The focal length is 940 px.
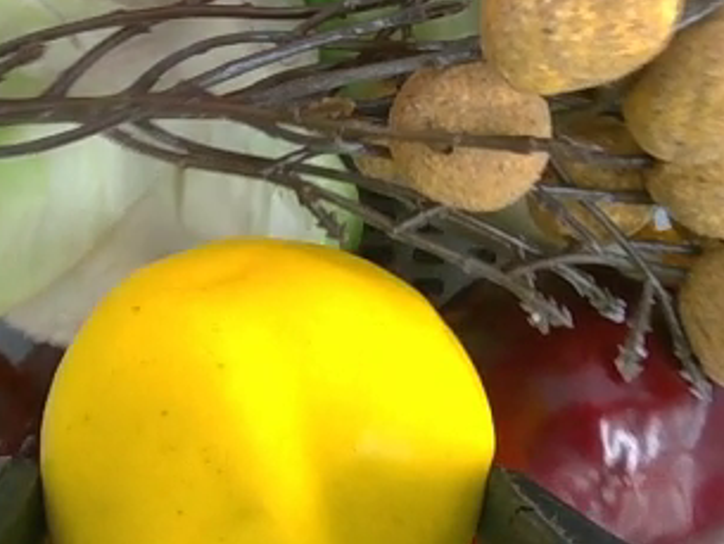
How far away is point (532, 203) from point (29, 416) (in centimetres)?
11.9

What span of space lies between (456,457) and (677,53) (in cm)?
6.3

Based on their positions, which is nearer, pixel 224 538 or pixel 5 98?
pixel 224 538

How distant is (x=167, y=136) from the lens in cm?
15.1

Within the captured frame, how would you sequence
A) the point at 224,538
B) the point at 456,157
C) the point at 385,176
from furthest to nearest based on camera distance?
the point at 385,176 > the point at 456,157 > the point at 224,538

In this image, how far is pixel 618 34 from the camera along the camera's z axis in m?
0.115

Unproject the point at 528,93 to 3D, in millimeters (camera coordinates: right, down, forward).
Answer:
(21, -23, 126)

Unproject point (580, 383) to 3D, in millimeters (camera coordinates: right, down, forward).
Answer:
(39, 21, 172)

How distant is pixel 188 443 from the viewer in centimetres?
11.8

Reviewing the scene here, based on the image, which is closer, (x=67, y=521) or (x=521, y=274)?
(x=67, y=521)

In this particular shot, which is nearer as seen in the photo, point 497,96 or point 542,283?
point 497,96

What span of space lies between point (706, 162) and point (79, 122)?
0.309 ft

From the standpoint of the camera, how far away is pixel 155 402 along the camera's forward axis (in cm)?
12.0

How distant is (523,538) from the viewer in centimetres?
12.0

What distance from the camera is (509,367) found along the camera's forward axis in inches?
7.03

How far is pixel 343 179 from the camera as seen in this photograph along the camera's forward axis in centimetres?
16.1

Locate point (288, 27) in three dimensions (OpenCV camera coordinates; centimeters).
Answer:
(-1.3, -4.0, 15.9)

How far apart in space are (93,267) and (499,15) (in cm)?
8.5

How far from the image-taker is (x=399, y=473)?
126 millimetres

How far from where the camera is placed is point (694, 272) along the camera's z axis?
0.549ft

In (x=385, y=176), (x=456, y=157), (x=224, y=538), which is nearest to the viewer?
(x=224, y=538)
